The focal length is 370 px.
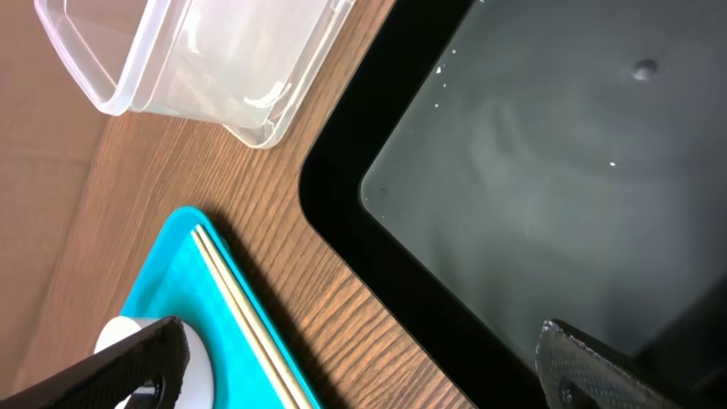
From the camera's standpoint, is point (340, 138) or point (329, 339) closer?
point (340, 138)

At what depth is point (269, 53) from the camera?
0.23 meters

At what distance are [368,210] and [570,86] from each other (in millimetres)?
117

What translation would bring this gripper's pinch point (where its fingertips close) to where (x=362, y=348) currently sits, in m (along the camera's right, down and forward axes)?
(0.002, 0.050, 0.121)

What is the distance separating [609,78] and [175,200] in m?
0.34

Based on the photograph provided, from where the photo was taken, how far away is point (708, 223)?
0.434ft

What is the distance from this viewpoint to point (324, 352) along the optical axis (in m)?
0.23

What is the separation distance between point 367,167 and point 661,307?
0.484 ft

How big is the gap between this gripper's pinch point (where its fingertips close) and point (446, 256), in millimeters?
104

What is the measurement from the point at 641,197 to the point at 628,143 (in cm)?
2.2

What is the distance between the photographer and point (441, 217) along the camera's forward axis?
192mm

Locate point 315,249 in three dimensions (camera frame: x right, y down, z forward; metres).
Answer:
(-0.030, 0.030, 0.243)

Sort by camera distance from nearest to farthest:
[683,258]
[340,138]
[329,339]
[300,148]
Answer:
[683,258] < [340,138] < [329,339] < [300,148]

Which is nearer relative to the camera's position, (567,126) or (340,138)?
(567,126)

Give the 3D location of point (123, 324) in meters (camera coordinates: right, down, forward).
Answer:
(-0.180, 0.092, 0.277)

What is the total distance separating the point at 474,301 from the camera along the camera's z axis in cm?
18.0

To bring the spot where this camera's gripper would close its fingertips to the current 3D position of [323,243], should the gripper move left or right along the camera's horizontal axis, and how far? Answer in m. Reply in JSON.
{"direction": "left", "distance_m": 0.024}

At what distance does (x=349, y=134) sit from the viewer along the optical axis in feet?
0.64

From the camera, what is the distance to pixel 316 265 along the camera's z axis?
242mm

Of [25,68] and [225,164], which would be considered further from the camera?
[25,68]

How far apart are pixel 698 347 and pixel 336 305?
0.17 meters

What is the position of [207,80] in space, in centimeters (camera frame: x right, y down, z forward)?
(-8.7, -7.0, 21.0)

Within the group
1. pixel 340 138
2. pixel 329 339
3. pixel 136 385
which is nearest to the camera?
pixel 136 385

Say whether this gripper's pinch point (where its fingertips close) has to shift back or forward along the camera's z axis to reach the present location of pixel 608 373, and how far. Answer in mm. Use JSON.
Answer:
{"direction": "back", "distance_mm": 27}

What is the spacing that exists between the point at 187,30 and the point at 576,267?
0.691ft

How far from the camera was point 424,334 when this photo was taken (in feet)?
0.51

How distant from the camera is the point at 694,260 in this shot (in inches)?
5.26
